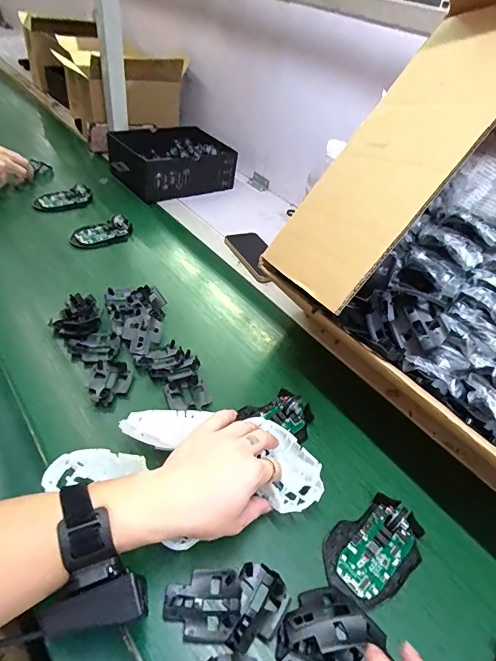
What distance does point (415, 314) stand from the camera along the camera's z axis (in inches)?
16.87

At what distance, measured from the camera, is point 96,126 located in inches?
36.31

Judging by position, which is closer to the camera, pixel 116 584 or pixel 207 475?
pixel 116 584

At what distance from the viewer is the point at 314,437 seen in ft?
1.626

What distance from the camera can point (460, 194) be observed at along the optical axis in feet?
1.634

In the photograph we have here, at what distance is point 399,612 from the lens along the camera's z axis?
1.212ft

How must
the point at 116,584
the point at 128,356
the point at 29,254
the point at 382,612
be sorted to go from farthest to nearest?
the point at 29,254
the point at 128,356
the point at 382,612
the point at 116,584

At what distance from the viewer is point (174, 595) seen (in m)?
0.352

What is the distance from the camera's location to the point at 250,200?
0.952 metres

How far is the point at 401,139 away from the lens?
1.354 ft

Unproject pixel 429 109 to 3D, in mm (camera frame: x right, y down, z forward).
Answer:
(180, -220, 401)

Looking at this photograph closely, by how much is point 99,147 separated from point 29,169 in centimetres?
19.7

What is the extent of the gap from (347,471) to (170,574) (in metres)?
0.220

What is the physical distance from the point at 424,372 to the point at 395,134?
0.252m

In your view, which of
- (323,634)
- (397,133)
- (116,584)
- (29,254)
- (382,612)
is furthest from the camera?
(29,254)

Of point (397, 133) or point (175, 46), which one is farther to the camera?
point (175, 46)

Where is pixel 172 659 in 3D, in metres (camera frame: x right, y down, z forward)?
(-0.061, 0.268, 0.329)

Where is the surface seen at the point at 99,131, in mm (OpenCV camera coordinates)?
(-341, -458, 930)

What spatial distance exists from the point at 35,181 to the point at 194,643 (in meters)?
0.884

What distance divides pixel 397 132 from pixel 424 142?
0.046 meters

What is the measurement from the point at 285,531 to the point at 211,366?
0.221 metres

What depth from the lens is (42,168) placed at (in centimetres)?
87.6
